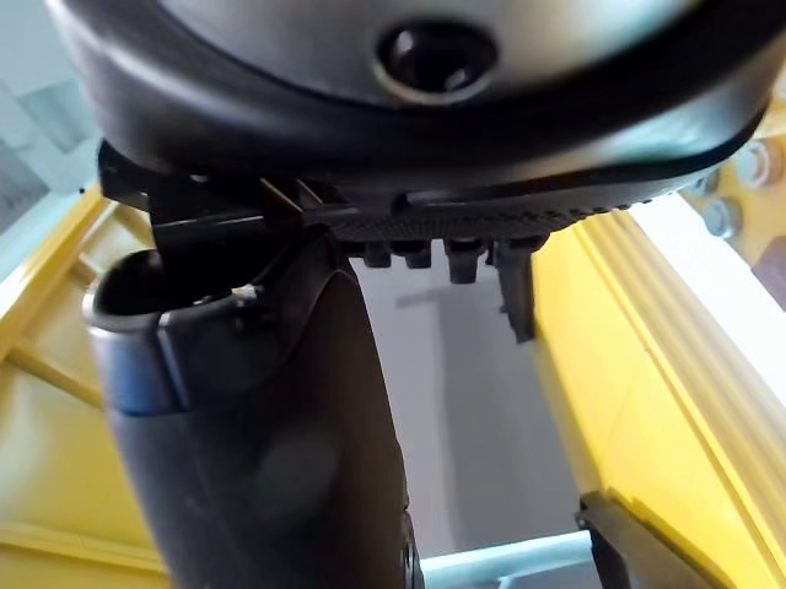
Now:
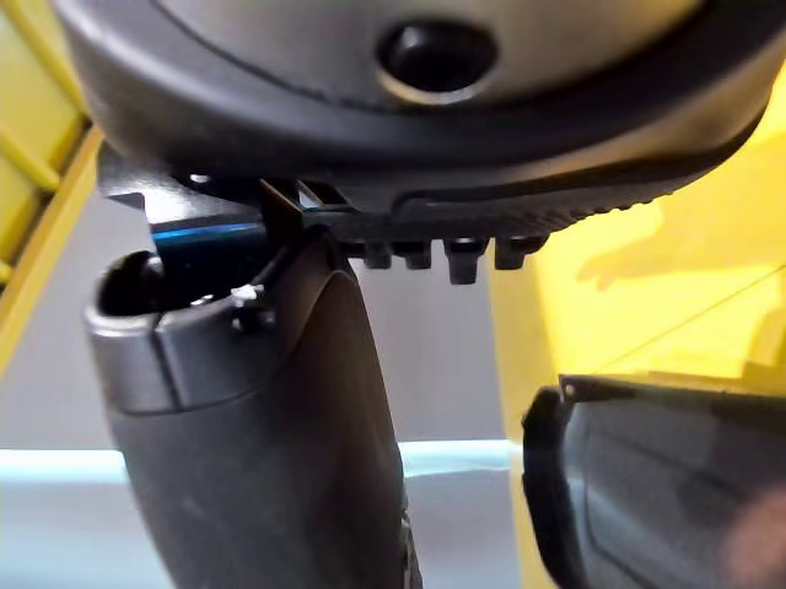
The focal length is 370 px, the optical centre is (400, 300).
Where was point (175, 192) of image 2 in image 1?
moved
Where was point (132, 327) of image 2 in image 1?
on the gripper
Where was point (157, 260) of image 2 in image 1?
on the gripper
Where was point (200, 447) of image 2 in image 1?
moved
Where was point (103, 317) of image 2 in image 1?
on the gripper
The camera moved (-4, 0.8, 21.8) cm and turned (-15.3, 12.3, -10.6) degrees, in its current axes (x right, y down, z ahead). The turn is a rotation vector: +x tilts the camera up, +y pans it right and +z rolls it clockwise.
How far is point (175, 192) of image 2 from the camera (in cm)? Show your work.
Same point in image 1: it moved, so can't triangulate
Estimated depth ≈ 5.9 cm
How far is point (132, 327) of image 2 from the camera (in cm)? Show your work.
Same point in image 1: it moves with the camera, so can't triangulate
Estimated depth ≈ 5.0 cm
